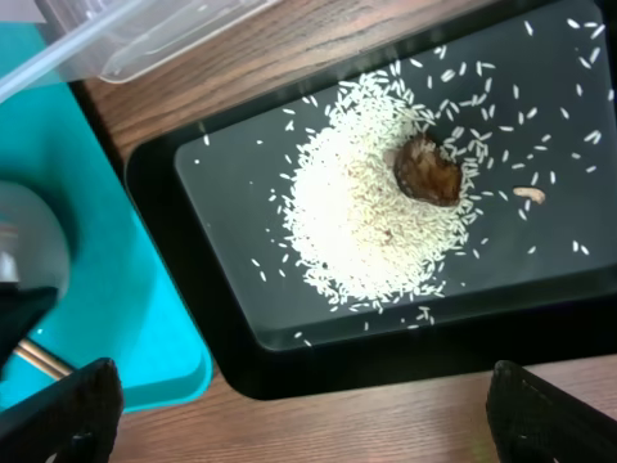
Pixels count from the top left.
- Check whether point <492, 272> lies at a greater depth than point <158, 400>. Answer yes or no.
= no
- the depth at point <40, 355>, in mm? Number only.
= 372
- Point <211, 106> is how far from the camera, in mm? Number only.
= 256
